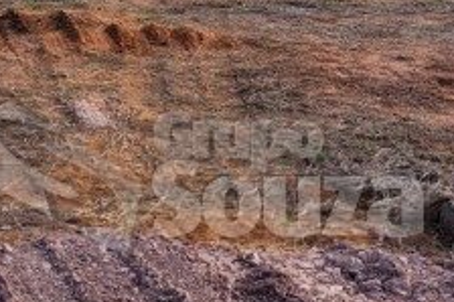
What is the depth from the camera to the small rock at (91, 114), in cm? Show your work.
Edge pixels: (72, 100), (108, 128)
Real size across the view ~ 32.0 cm
Size in pixels = sqrt((108 - 72)**2 + (128 - 100)**2) = 46 px
Focal length ~ 880 px
Depth = focal length * real size / size in pixels = 880 * 32.0 / 46 = 612.2 cm
